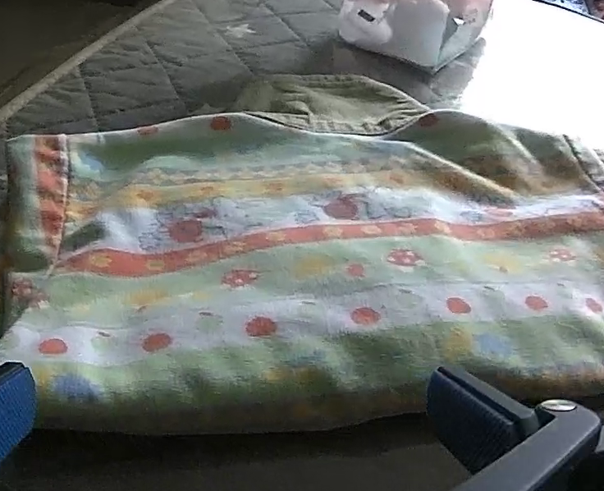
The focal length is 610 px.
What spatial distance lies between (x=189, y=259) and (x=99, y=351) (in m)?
0.057

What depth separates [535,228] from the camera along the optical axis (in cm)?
26.1

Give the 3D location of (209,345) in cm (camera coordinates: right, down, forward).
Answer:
(-2.9, 3.2, 19.1)

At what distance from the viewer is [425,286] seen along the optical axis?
0.218 meters

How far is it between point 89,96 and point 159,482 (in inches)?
10.01

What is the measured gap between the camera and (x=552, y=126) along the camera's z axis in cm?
37.2

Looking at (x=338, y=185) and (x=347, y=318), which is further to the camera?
(x=338, y=185)

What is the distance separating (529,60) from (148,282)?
37.0cm

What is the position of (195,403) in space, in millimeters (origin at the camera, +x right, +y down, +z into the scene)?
(-31, 48, 179)

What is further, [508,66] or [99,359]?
[508,66]

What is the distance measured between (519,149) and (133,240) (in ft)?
0.654

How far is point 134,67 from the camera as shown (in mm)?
380

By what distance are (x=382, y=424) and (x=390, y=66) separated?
0.278 metres

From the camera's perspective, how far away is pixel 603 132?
37.7 centimetres

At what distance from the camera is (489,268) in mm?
236

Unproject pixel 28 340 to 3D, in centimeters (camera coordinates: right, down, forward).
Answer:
(-8.8, 3.2, 18.3)

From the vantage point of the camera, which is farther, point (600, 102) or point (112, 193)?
point (600, 102)

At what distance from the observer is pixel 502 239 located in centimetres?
25.4

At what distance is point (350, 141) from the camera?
0.293m

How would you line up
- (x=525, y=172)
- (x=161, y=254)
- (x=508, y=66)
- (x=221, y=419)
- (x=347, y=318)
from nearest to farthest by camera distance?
(x=221, y=419) → (x=347, y=318) → (x=161, y=254) → (x=525, y=172) → (x=508, y=66)

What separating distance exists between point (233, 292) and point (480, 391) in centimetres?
11.2

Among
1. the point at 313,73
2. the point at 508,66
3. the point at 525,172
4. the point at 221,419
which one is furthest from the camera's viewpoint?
the point at 508,66

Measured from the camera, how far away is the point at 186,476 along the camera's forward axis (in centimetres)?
18.3
